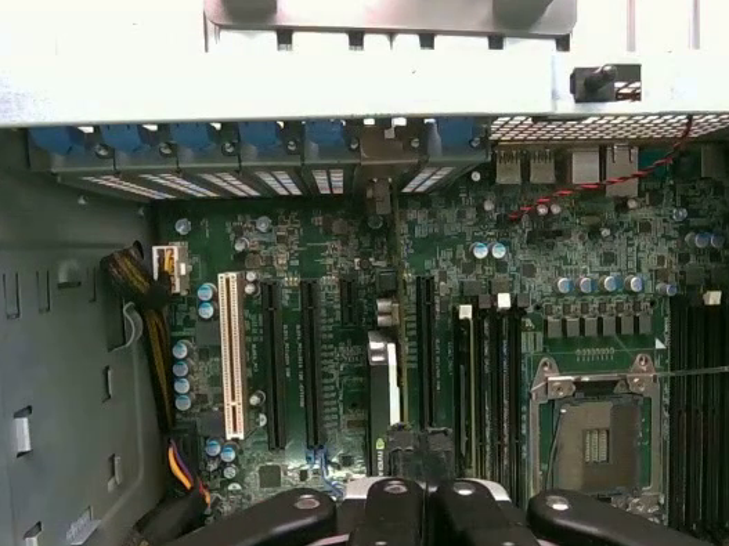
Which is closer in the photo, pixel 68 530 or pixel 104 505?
pixel 68 530

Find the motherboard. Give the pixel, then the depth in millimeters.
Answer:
(609, 261), 296 millimeters

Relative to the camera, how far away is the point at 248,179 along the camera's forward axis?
213mm

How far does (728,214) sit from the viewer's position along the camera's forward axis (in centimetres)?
29.9

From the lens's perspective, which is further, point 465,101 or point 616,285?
point 616,285

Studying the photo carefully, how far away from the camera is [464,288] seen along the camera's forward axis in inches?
11.51

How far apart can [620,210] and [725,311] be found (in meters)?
0.084

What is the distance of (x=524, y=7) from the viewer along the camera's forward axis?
0.972ft

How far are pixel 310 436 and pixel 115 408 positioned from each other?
99mm

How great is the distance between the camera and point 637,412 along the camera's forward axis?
29.9 centimetres

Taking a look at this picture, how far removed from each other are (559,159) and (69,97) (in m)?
0.226

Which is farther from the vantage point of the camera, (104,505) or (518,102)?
(104,505)

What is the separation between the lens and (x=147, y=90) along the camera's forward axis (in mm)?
138

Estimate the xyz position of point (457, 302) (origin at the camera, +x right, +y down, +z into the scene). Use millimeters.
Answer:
(51, 16, 295)

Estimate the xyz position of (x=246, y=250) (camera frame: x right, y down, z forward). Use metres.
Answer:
(-0.062, -0.012, 0.290)

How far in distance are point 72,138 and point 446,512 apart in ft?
0.501

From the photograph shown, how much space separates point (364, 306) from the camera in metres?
0.294

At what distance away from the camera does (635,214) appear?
0.297 m
